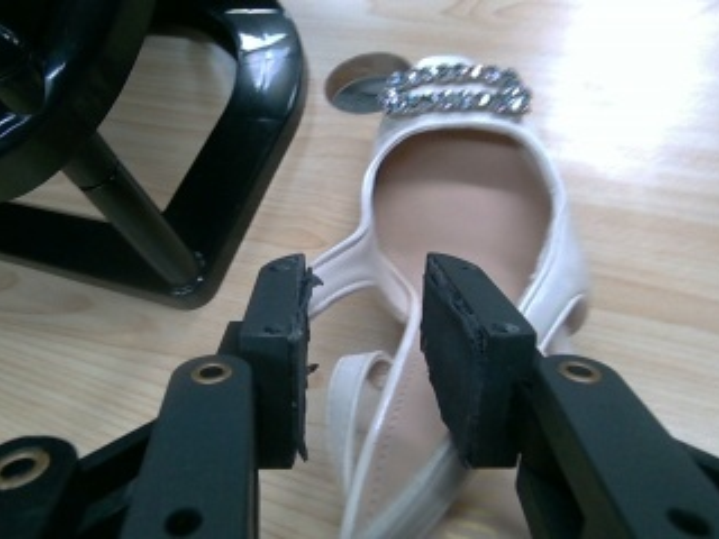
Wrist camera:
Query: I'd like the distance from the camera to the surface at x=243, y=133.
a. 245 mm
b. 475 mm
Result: a
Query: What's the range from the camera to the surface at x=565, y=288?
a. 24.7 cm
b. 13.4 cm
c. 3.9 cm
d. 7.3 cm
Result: b
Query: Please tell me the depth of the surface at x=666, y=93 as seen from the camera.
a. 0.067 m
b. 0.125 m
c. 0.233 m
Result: c
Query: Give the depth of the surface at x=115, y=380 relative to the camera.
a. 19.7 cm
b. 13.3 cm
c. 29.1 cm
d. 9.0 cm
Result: a
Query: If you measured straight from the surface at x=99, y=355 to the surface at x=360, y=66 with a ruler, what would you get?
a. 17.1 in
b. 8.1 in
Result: b
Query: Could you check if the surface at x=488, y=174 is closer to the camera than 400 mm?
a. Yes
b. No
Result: a
